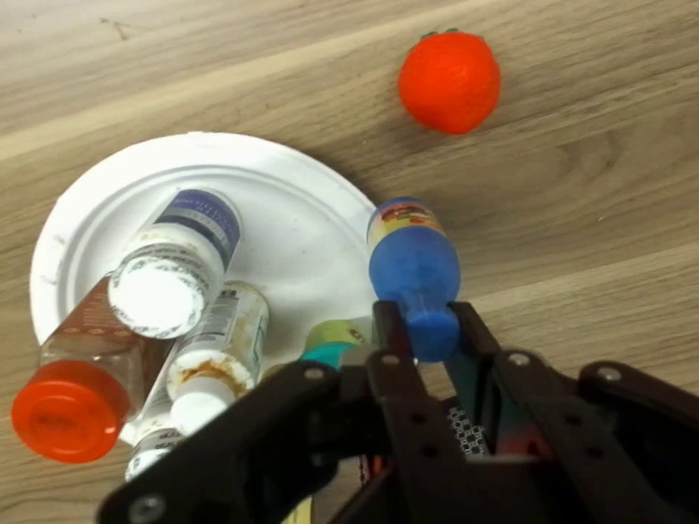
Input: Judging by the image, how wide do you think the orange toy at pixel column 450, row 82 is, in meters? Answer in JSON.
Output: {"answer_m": 0.044}
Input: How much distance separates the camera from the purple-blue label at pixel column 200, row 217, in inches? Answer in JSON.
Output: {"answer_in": 9.8}
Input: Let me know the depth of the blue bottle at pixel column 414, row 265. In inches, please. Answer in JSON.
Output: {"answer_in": 7.4}
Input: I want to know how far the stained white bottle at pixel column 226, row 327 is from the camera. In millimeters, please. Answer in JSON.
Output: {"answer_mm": 261}
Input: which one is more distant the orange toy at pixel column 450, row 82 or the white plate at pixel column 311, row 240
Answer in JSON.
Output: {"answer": "white plate"}
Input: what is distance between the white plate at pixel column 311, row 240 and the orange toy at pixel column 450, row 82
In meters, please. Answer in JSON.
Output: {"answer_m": 0.114}
